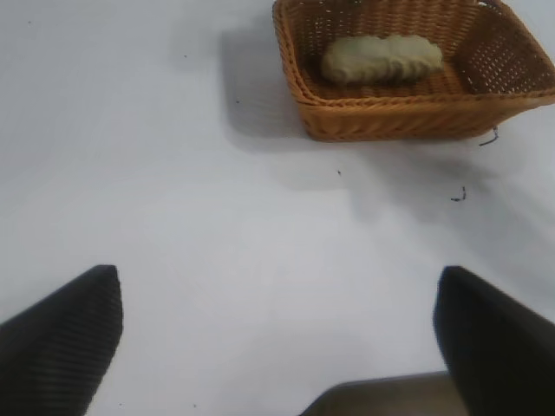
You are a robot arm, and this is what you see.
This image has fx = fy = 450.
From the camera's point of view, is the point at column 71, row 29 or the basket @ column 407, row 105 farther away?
point at column 71, row 29
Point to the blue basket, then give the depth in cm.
Blue basket not visible
